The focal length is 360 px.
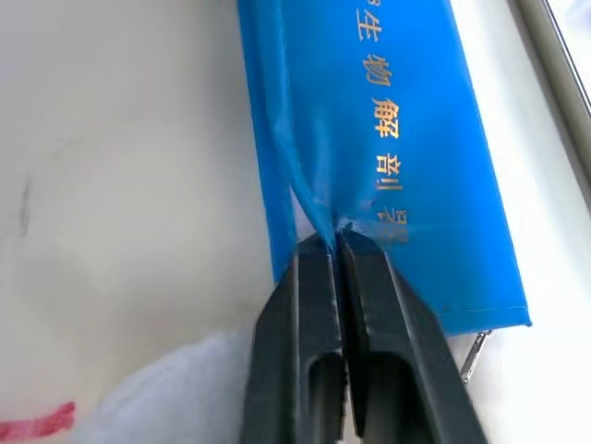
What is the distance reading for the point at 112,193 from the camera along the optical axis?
0.288ft

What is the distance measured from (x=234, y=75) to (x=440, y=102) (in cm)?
7.1

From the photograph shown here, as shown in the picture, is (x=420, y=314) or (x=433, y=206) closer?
(x=420, y=314)

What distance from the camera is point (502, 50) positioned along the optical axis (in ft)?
0.598

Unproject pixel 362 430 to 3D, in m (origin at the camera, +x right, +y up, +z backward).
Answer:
(0.013, -0.039, -0.065)

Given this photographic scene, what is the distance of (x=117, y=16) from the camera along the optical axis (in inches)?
4.01

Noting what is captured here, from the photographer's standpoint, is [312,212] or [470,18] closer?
[312,212]

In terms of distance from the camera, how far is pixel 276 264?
0.097 m

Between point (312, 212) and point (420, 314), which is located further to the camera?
point (312, 212)

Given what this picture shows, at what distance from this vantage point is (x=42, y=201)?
8.1 cm

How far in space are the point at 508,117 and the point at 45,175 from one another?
181 millimetres

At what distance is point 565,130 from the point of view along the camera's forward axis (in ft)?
0.611

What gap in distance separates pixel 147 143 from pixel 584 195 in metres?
0.197

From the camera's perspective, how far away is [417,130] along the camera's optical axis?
0.391 feet

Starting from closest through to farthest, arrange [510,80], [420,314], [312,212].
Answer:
[420,314], [312,212], [510,80]

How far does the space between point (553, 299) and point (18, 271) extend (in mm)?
173

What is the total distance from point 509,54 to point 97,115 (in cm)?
19.5

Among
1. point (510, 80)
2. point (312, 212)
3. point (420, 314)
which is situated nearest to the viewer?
point (420, 314)

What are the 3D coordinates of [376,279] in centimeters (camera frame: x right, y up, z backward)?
(1.6, -1.2, -7.1)

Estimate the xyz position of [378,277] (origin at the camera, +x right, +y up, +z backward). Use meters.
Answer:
(0.017, -0.012, -0.072)

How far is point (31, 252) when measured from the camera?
77 millimetres

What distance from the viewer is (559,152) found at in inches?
6.96

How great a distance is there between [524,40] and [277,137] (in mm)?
180
